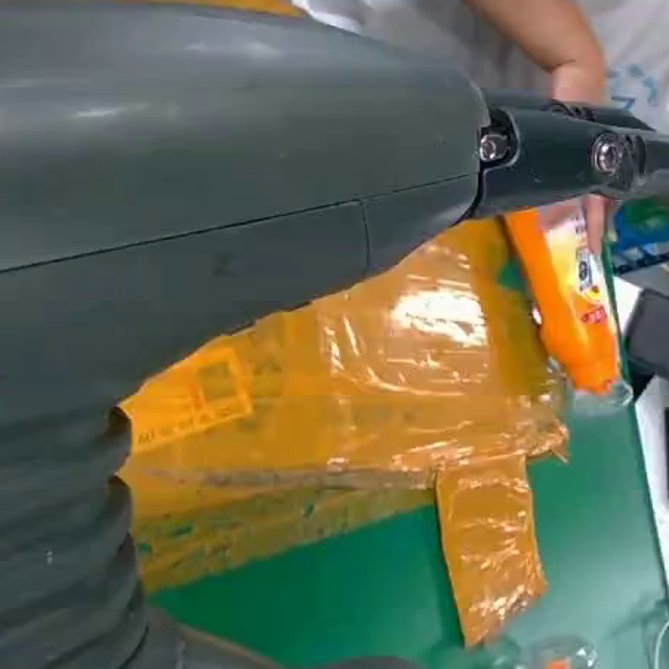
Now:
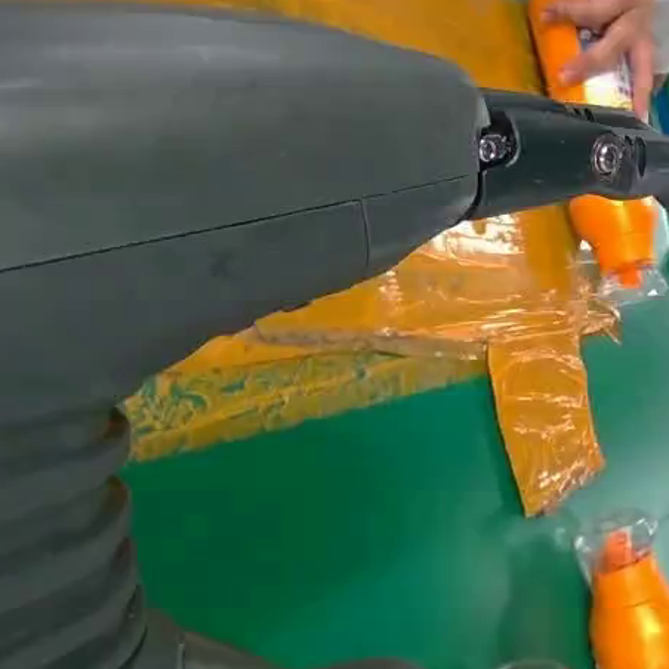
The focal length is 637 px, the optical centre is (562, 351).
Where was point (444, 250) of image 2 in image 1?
[402, 381]
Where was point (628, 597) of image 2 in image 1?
out of view
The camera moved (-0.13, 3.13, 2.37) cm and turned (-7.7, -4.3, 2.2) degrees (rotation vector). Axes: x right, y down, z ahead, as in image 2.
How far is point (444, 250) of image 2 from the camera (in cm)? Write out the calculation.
In image 1: (402, 381)
Lens distortion: small
With the camera's turn undone = (402, 381) rotated by (7.7, 4.3, -2.2) degrees = (451, 301)
Shift in y = 301 - 250 = 51 px
Pixels from centre = 301 - 351 = -50 px
Depth = (focal length × move down - pixels from centre × move ahead) / shift = (637 × 3.13 - (-50) × 2.37) / 51 = (1993.81 - (-118.5)) / 51 = 2112.31 / 51 = 41.4 cm
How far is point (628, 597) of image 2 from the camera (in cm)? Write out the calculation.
In image 1: out of view, so can't triangulate
Depth ≈ 44.1 cm
